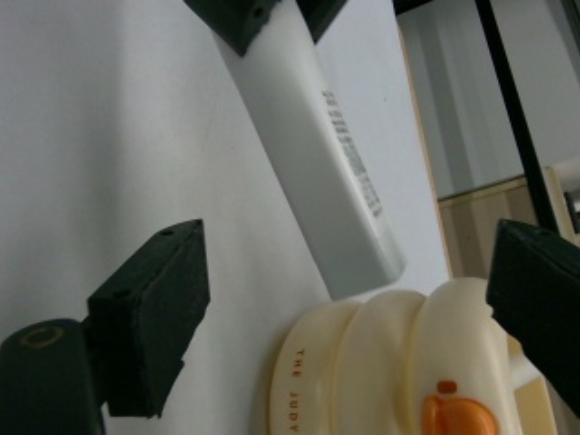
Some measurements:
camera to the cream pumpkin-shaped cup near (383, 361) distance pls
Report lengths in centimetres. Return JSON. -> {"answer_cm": 14.2}
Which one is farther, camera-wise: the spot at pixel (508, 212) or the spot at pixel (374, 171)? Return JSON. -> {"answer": "spot at pixel (508, 212)"}
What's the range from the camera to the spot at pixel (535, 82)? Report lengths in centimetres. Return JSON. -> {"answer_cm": 128.3}
